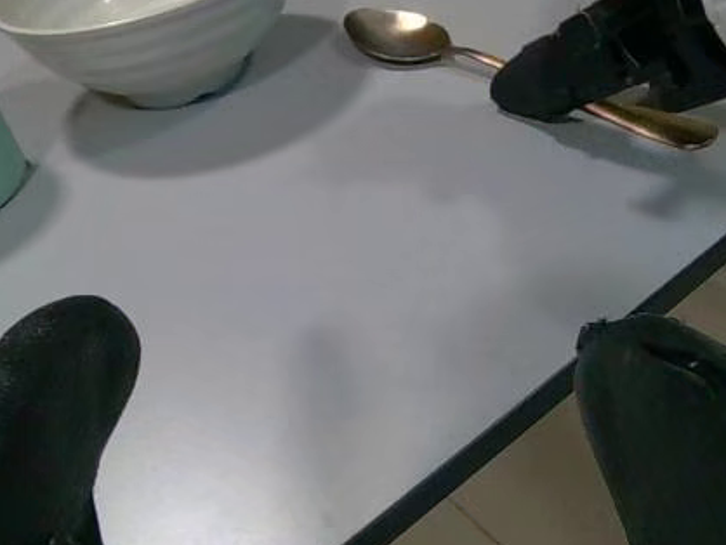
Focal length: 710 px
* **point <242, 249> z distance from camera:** 26.6 cm
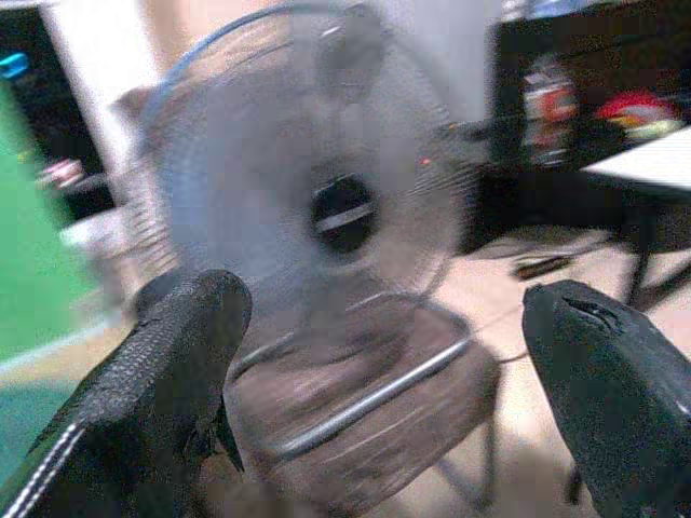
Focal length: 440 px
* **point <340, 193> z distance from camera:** 48.5 cm
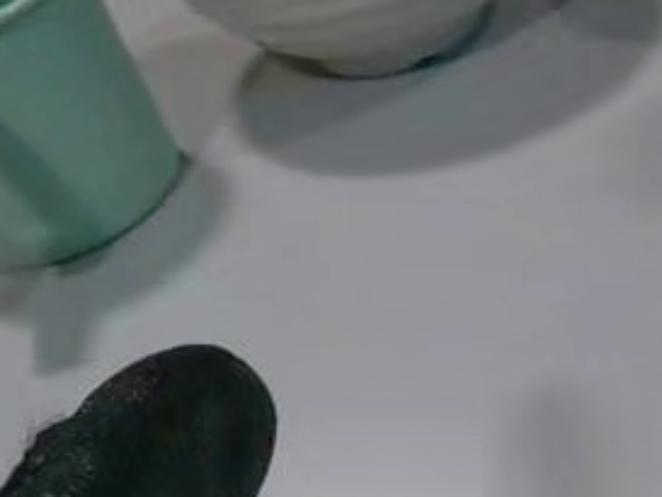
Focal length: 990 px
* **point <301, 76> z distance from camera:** 37.6 cm
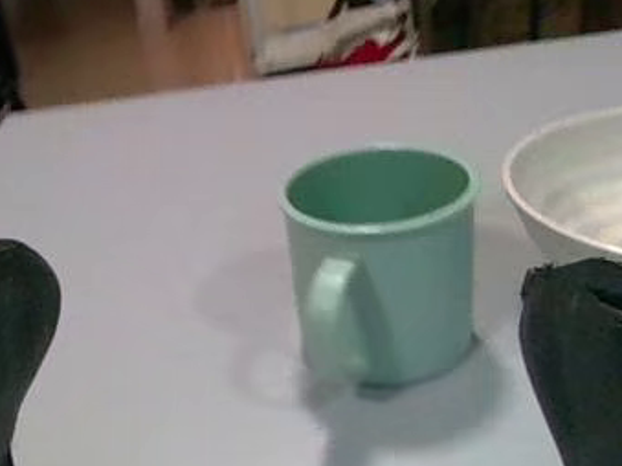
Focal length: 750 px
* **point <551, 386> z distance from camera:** 9.7 cm
